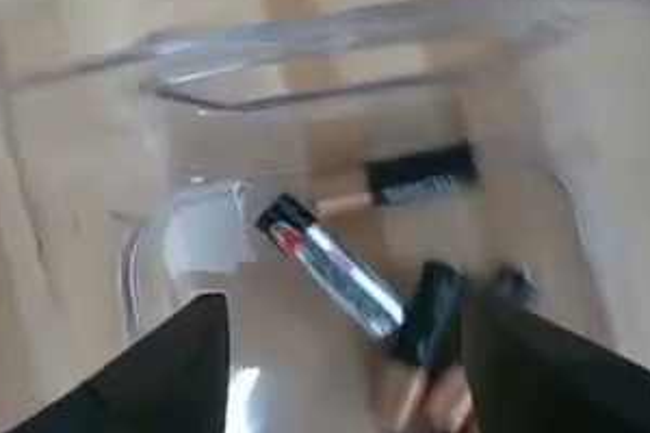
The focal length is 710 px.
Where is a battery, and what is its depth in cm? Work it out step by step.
Pixel: (330, 263)
Edges: (269, 205), (397, 328)
Apparent size = √((397 - 269)² + (328 - 205)²) = 178 px
Physical size ≈ 5.5 cm
Distance = focal length × physical size / apparent size = 710 × 5.5 / 178 = 21.9 cm
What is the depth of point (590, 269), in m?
0.219
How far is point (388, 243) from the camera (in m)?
0.222
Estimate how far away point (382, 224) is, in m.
0.223
